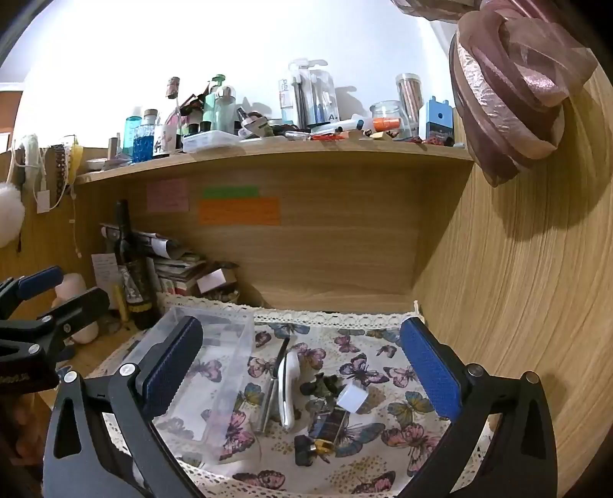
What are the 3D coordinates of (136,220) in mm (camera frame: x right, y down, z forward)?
(-473, -98, 565)

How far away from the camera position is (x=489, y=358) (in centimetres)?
19.3

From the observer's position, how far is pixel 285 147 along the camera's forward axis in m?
0.274

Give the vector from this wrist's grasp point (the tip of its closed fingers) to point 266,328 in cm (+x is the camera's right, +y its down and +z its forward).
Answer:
(-6.7, 11.0, 32.5)

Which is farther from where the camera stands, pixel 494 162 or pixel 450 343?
pixel 450 343

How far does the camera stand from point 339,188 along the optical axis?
1.590 feet

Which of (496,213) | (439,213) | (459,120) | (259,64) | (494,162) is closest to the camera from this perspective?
(494,162)

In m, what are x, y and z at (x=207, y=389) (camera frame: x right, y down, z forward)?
(-0.140, 0.204, 0.299)

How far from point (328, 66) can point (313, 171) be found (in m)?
0.271

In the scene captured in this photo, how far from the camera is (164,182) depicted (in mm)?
527

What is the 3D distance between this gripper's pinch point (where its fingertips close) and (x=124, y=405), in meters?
0.100

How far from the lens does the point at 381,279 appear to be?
524mm

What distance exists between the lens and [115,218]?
49.4 centimetres

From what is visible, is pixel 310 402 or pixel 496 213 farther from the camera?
pixel 310 402

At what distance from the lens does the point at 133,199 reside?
21.65 inches

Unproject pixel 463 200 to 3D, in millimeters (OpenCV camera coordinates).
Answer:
(242, -79, 283)

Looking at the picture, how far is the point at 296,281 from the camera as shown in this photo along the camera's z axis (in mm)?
555

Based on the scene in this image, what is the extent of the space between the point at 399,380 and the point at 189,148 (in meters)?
0.462

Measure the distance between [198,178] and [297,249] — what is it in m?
0.297

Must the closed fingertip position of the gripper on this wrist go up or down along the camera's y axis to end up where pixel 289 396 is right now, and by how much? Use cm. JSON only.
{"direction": "down", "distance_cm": 15.0}

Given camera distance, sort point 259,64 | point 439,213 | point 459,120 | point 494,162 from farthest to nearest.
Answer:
point 259,64, point 439,213, point 459,120, point 494,162

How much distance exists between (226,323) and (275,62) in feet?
1.950

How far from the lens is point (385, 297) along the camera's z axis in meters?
0.533

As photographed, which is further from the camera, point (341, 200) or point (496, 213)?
point (341, 200)

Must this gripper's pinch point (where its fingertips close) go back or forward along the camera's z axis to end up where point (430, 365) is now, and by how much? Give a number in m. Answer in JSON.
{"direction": "back", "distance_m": 0.055}

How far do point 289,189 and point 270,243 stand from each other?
129 mm

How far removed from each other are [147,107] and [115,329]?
61.3cm
